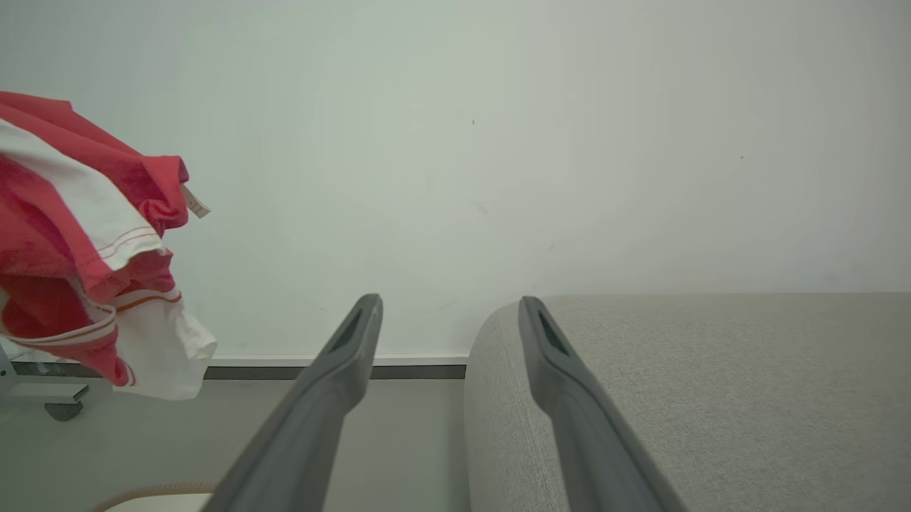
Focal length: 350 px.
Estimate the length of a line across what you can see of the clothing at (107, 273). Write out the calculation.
Physical size ~ 16.4 cm
Opposite edges: (107, 134), (107, 379)
Size in pixels = 379 - 134 = 245 px
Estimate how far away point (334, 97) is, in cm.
63.1
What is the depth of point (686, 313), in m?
0.440
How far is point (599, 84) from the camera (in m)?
0.634
